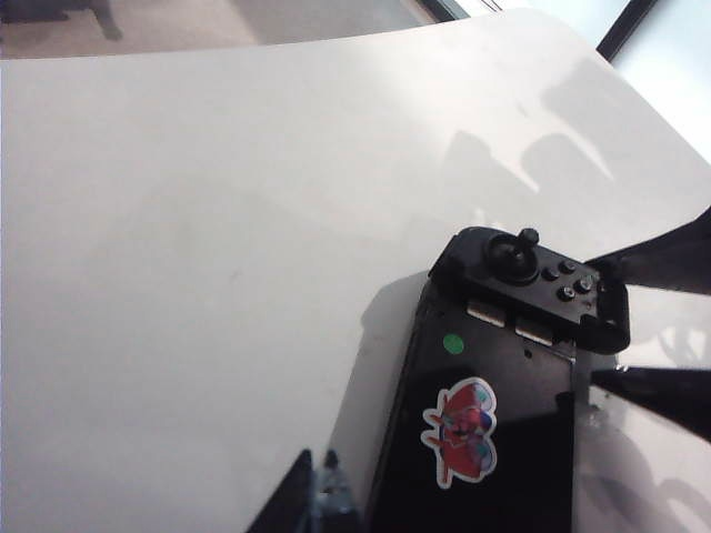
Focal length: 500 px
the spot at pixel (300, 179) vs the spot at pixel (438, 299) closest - the spot at pixel (438, 299)
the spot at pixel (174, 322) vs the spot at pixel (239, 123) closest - the spot at pixel (174, 322)
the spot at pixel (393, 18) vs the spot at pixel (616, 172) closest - the spot at pixel (616, 172)
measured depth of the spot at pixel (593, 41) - 1.403 m
